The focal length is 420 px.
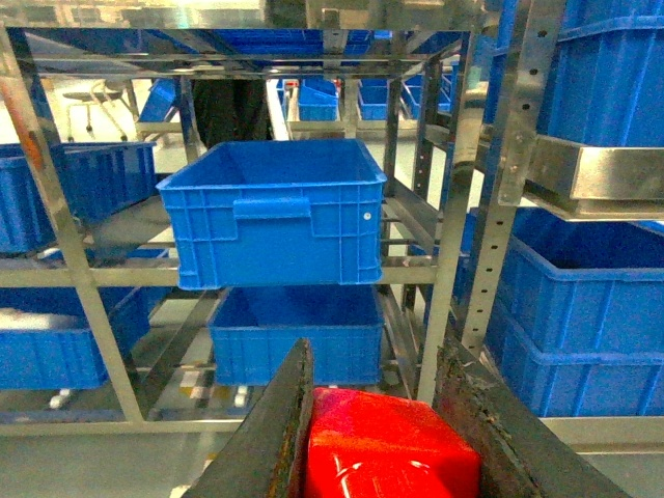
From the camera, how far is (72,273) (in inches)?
29.10

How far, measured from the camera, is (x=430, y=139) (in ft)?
4.008

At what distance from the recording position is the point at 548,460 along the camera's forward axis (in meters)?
0.063

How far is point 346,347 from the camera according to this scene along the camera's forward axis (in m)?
1.013

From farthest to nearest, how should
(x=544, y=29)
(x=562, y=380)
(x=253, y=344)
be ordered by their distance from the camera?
(x=253, y=344), (x=562, y=380), (x=544, y=29)

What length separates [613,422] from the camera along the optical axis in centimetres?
85.1

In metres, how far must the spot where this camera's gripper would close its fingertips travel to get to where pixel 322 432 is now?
0.028

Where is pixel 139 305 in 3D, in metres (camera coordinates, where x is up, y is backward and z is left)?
(-0.137, -1.232, 0.583)

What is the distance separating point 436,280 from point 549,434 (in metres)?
0.711

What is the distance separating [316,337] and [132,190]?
2.352 feet

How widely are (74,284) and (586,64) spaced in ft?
2.941

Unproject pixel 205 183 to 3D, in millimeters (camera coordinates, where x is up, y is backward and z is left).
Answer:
(138, -757, 238)

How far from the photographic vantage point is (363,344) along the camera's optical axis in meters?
1.011

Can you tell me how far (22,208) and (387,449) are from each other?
3.020 ft

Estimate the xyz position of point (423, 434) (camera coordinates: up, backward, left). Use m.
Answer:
(-0.033, -0.078, -0.016)

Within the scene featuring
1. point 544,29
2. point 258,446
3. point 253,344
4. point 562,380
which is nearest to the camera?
point 258,446

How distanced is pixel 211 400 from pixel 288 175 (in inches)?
31.20

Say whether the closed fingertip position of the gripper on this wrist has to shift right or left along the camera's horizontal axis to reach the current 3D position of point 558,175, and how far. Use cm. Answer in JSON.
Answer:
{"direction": "right", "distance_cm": 32.3}

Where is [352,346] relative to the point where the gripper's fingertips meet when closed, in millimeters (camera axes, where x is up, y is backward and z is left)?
(-188, -912, -28)

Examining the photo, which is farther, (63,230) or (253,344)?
(253,344)

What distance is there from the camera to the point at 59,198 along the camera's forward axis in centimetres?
67.0

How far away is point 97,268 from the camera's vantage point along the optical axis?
0.750 m

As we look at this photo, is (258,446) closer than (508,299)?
Yes

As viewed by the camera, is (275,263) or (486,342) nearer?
(275,263)

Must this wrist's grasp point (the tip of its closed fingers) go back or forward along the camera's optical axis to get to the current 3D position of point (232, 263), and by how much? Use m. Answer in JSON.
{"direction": "forward", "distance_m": 0.519}

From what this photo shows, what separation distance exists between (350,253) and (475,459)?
55.2cm

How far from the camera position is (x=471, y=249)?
817 millimetres
